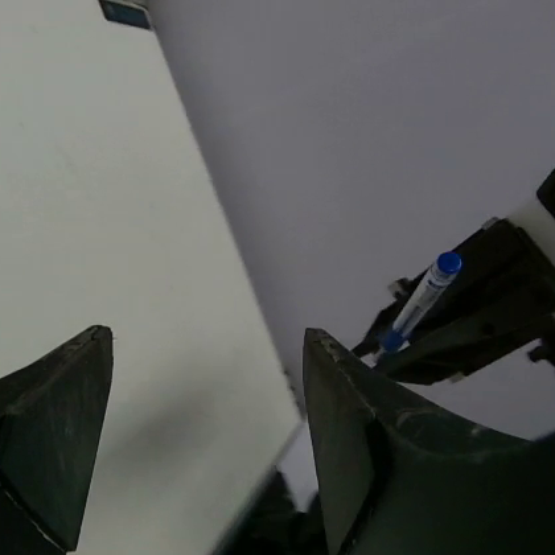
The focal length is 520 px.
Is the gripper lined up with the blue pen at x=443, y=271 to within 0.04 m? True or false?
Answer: false
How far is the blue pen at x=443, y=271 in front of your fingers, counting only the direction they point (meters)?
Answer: 0.038
